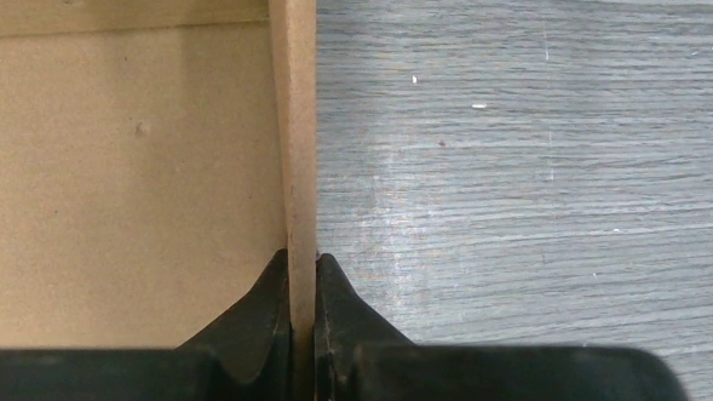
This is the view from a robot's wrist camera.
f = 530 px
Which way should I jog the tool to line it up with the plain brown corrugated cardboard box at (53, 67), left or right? Left
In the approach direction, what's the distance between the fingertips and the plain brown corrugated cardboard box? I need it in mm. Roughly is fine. 31 millimetres
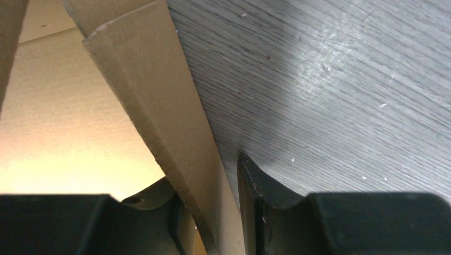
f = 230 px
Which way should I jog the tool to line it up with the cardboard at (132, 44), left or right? Left
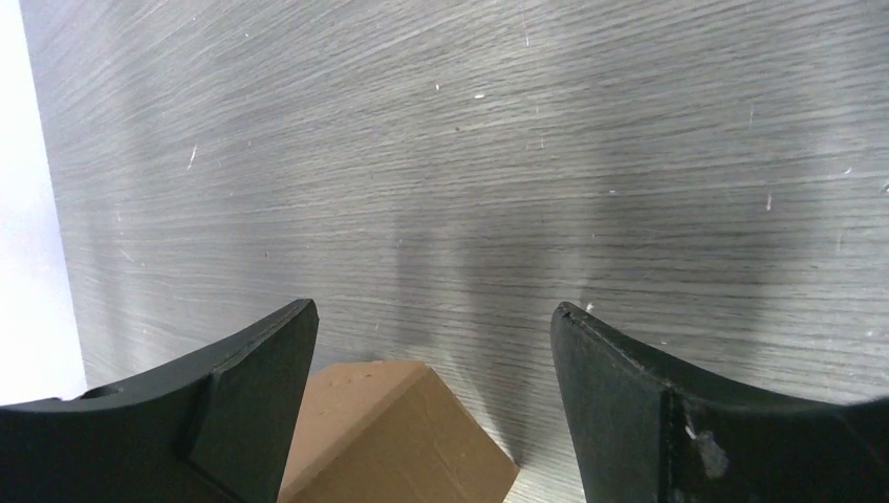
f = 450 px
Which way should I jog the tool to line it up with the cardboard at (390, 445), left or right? Left
